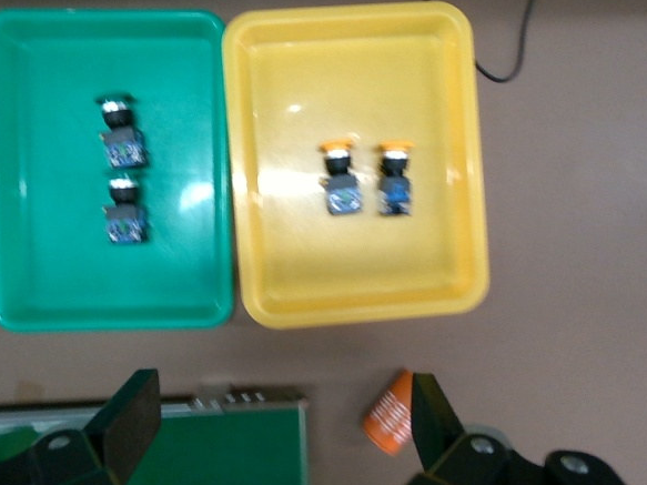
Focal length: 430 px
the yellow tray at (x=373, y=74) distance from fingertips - 0.399 meters
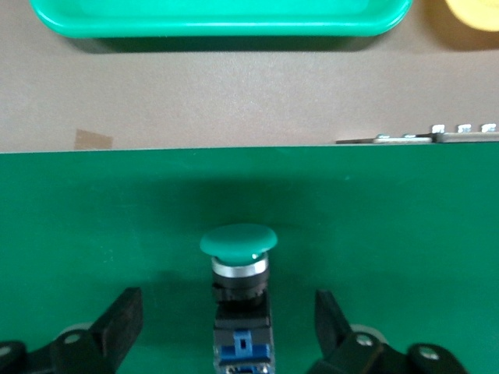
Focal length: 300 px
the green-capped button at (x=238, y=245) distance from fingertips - 0.039 meters
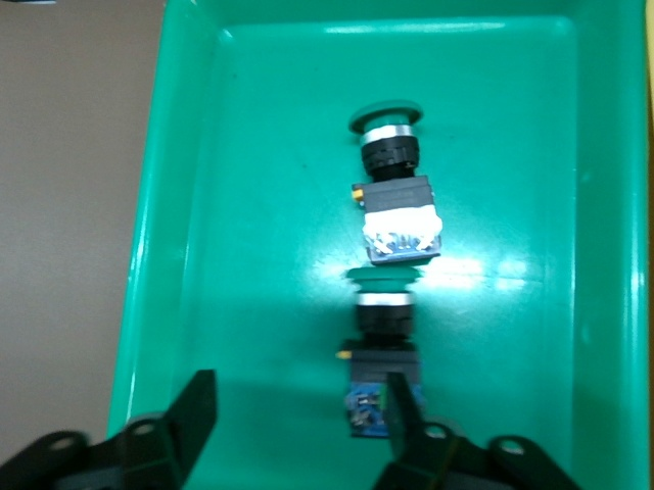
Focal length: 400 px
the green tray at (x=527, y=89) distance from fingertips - 0.197 meters
